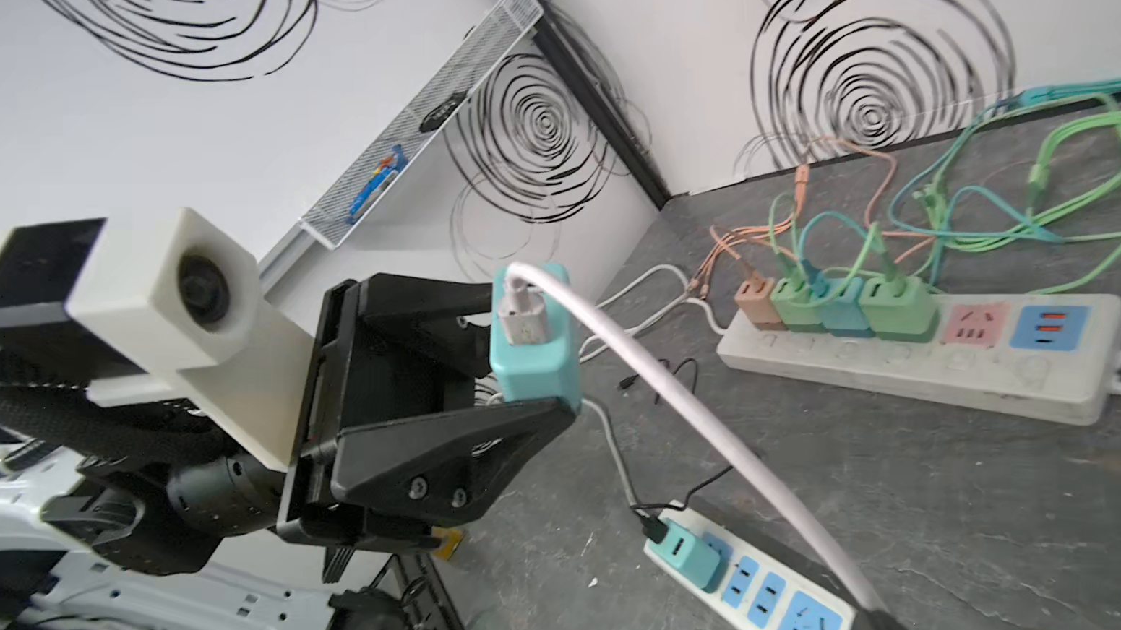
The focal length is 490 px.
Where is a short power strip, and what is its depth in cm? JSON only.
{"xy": [780, 620], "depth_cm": 31.7}
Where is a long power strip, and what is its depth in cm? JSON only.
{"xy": [924, 372], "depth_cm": 35.3}
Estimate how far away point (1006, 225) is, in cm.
41.5
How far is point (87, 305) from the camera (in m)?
0.110
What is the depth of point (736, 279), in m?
0.631
